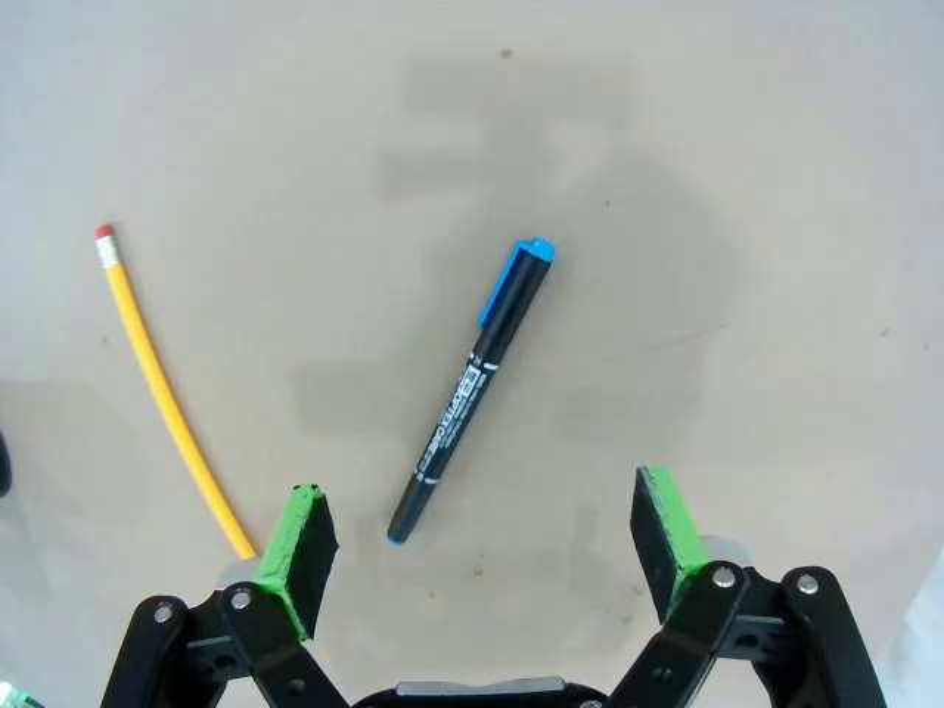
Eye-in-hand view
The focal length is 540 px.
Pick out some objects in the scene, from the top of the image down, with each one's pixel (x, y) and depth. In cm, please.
- yellow pencil: [121, 291]; 18.3 cm
- black plastic object: [503, 317]; 18.0 cm

